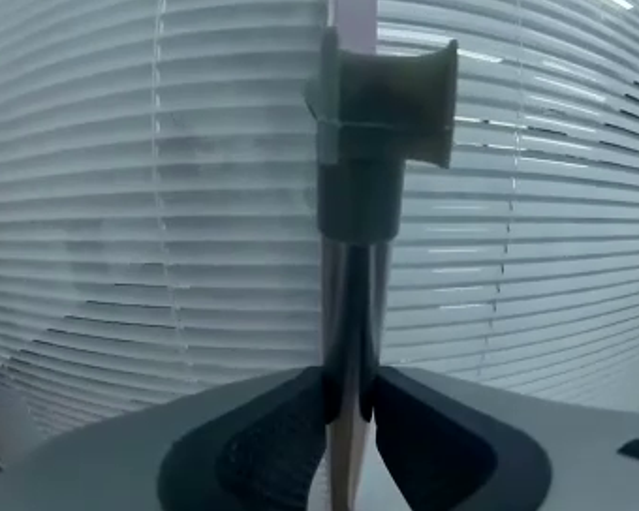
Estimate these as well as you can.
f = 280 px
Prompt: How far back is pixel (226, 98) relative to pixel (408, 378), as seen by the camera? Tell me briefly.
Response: 117 mm.

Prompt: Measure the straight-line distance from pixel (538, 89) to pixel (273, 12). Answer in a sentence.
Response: My estimate is 258 mm.

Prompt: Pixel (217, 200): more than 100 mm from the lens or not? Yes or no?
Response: yes

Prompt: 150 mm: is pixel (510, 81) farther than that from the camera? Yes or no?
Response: yes

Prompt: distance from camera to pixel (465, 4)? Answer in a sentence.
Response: I'd estimate 177 mm.

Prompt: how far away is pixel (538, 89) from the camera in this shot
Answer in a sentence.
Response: The camera is 200 mm from pixel (538, 89).

